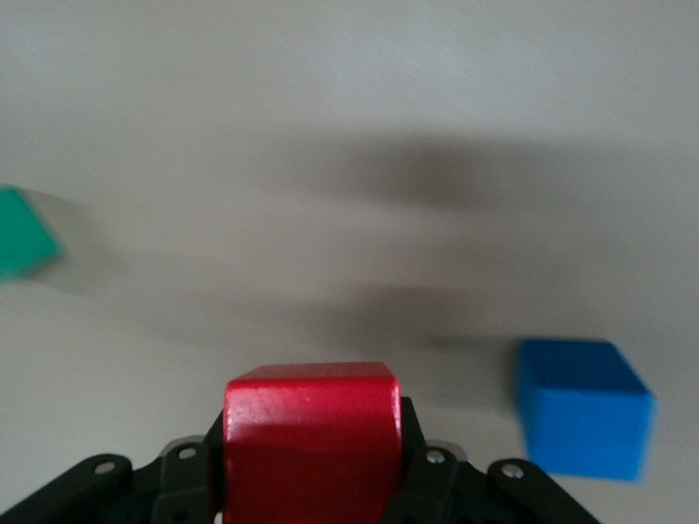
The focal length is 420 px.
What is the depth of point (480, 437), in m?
0.27
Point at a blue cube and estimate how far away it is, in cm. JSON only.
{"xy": [582, 406], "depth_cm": 19.2}
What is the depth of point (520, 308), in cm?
23.3
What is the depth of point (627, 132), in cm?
19.4
